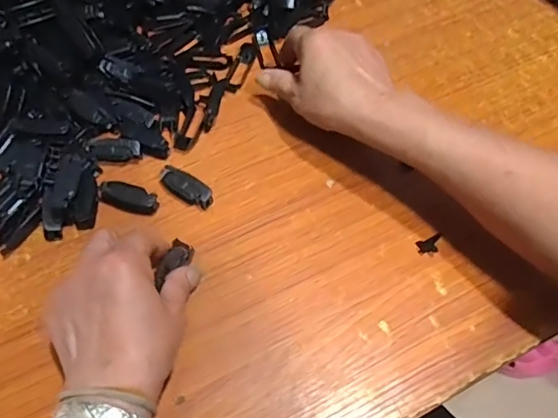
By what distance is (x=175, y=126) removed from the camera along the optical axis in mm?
453

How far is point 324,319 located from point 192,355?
101 millimetres

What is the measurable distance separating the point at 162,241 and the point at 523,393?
88.4cm

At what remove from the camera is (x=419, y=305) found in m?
0.39

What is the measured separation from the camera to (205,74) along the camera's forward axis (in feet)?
1.59

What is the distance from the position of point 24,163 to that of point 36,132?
29mm

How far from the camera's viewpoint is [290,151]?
17.85 inches

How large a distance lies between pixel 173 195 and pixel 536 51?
0.39 metres

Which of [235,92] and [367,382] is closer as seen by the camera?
[367,382]

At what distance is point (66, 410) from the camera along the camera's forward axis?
0.27 metres

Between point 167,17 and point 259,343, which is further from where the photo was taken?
point 167,17

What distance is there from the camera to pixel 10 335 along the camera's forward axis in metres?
0.36

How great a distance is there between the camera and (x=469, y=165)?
34.3 cm

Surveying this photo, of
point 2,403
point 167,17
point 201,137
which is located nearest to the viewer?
point 2,403

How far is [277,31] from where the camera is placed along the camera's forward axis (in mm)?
512

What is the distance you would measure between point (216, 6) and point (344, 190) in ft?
0.80

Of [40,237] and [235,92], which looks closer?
[40,237]

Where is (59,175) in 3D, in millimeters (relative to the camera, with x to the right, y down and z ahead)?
(-178, -27, 400)

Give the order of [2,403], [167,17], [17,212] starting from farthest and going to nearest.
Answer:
[167,17] > [17,212] > [2,403]

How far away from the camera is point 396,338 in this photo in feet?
1.23

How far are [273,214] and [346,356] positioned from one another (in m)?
0.13

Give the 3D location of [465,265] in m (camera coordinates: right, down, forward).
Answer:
(0.148, 0.045, 0.403)

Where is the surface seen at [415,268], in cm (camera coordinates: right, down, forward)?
(10.8, 4.7, 40.0)
